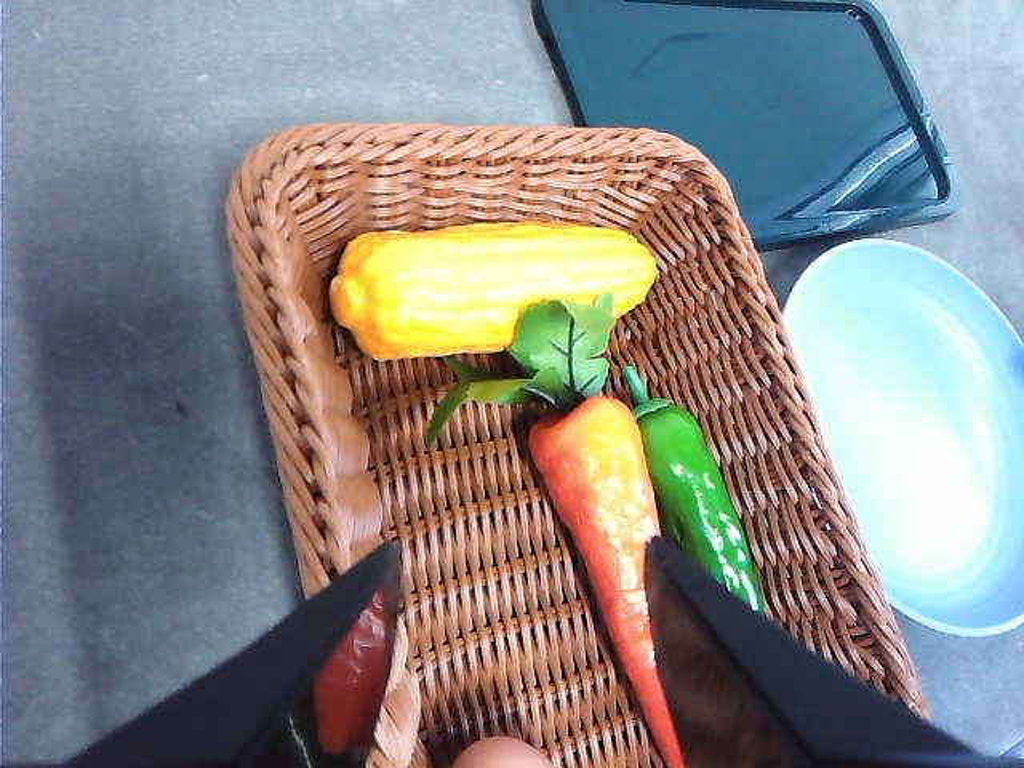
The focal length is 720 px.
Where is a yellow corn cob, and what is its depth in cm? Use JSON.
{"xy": [442, 292], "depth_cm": 23.8}
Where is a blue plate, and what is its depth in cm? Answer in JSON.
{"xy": [912, 360], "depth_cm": 40.6}
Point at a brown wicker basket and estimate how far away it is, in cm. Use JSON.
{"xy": [503, 648], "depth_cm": 25.6}
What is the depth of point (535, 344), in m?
0.26
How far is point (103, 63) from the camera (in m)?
0.28
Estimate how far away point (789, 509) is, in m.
0.28
